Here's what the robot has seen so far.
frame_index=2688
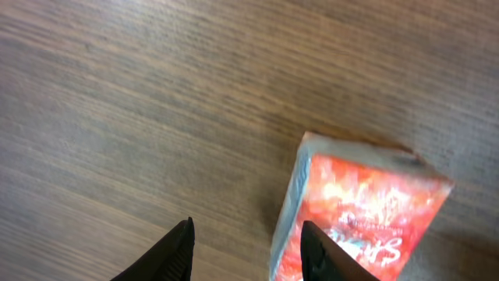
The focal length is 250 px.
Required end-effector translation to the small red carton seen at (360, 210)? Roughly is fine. Approximately 0.04 m right, 0.00 m up and 0.01 m forward.
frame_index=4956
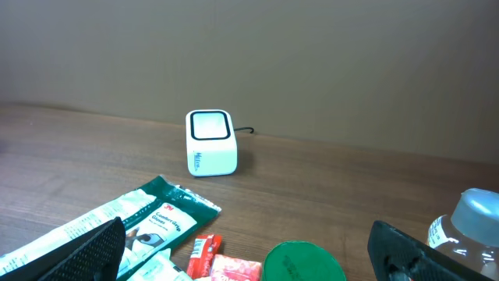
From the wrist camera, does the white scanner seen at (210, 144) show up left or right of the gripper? Left.
